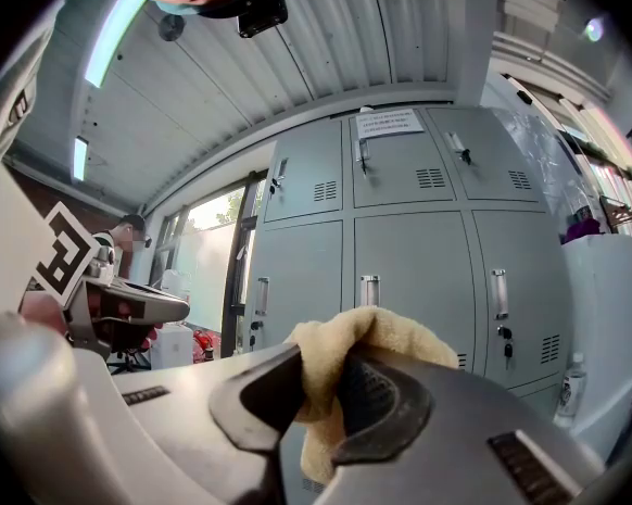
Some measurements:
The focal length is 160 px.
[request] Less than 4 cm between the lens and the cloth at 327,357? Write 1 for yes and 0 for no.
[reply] 0
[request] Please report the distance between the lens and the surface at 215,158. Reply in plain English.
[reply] About 167.8 cm from the camera.
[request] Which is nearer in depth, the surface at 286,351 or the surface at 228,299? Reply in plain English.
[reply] The surface at 286,351.
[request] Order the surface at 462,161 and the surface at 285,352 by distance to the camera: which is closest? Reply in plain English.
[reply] The surface at 285,352 is nearer the lens.
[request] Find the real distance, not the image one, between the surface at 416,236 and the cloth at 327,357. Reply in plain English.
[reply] Estimated: 34.6 cm.
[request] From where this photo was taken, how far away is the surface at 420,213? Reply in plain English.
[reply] Looks like 33.8 cm.
